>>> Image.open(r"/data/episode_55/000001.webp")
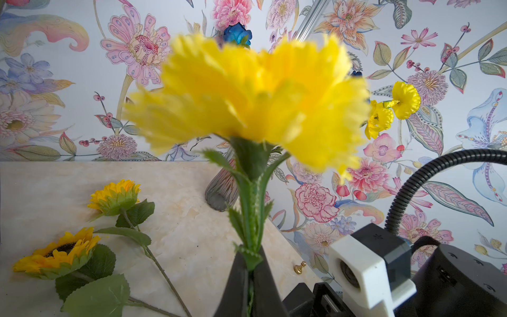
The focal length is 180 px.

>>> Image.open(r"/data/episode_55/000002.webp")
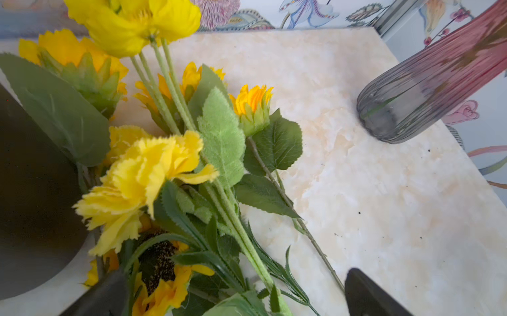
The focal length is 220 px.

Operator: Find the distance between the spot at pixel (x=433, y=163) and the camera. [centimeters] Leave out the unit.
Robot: 40.8
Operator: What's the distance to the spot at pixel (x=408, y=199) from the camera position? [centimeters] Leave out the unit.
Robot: 34.6
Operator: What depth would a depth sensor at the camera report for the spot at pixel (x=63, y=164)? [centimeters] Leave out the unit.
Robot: 13.0
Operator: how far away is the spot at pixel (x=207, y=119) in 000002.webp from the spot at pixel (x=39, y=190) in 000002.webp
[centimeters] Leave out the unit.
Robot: 9.4
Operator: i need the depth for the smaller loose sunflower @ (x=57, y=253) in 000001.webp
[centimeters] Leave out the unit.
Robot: 23.1
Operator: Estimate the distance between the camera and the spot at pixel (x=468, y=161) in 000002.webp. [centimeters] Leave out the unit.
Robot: 45.6
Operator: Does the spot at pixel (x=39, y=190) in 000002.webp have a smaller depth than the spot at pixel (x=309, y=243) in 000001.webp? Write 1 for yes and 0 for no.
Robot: 1
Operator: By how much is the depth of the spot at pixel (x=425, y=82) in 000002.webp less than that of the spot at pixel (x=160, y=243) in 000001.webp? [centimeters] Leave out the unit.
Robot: 7.7
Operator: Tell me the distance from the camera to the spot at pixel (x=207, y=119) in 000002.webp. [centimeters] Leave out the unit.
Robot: 14.2
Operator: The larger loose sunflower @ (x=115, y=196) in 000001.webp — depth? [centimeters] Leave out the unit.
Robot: 34.6
